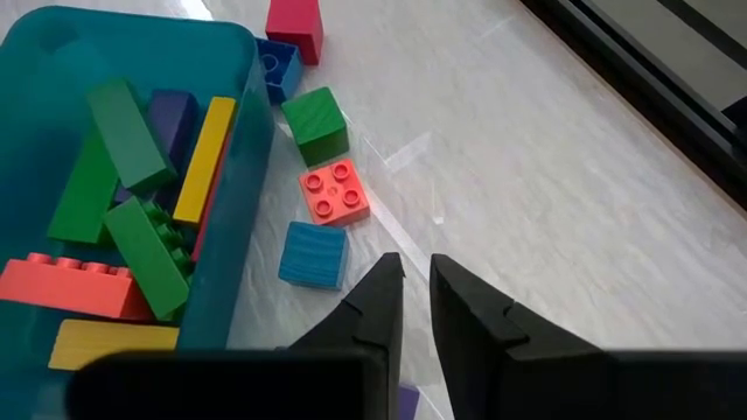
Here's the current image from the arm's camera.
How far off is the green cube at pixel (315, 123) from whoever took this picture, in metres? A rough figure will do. I'd say 0.22 m.
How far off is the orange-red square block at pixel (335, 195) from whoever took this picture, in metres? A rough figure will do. I'd say 0.22 m.
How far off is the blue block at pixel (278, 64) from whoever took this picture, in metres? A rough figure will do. I'd say 0.23 m.
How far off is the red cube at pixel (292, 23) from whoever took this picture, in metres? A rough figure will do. I'd say 0.24 m.
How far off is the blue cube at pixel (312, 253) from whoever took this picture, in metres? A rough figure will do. I'd say 0.19 m.
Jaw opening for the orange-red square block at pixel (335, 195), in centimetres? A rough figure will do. Roughly 3 cm.
